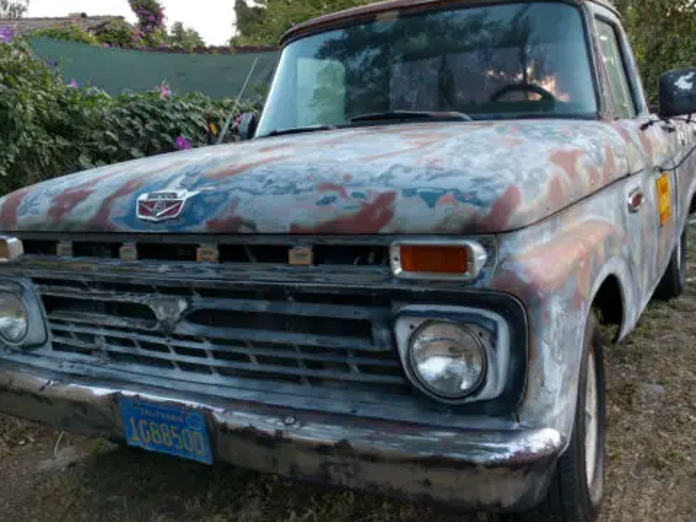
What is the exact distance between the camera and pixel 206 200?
1.88 m

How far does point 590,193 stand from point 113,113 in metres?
4.11

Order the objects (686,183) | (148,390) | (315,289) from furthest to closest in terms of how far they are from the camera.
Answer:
(686,183)
(148,390)
(315,289)

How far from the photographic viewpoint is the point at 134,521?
8.19 ft

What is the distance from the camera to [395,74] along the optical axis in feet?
9.37

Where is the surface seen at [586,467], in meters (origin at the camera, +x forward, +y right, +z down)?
(2.04, 0.74, 0.64)

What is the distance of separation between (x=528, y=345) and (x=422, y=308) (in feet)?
0.88

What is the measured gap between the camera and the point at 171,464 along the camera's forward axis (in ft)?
9.49

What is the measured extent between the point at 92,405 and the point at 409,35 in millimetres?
1934

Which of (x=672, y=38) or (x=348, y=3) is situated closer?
(x=672, y=38)

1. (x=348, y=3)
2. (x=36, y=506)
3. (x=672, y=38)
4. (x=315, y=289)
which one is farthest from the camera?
(x=348, y=3)

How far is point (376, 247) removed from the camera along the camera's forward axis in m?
1.67

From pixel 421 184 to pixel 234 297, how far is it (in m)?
0.63

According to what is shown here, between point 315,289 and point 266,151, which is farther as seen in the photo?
point 266,151

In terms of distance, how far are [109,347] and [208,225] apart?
677 millimetres

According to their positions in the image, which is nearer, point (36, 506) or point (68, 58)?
point (36, 506)

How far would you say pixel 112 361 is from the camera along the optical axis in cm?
223

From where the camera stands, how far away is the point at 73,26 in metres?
13.5

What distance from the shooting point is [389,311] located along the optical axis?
1663 mm

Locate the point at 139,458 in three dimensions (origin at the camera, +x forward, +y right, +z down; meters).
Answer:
(2.97, -0.91, 0.87)

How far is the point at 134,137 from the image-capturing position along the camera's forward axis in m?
5.23

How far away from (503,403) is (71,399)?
135 centimetres

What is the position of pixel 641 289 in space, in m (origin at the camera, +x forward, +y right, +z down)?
(2.64, 1.19, 0.11)
